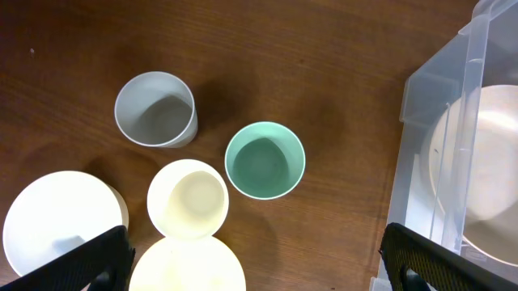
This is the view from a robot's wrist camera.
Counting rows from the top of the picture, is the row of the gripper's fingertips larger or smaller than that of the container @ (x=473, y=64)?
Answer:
larger
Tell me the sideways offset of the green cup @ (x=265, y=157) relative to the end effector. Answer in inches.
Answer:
0.3 right
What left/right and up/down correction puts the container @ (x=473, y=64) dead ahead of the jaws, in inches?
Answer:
7.1 right, 1.5 up
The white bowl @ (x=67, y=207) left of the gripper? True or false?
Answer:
true
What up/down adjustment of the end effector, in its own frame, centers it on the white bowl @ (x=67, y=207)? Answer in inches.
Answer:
5.3 down
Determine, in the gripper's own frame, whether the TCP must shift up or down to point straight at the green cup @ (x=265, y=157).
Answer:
down
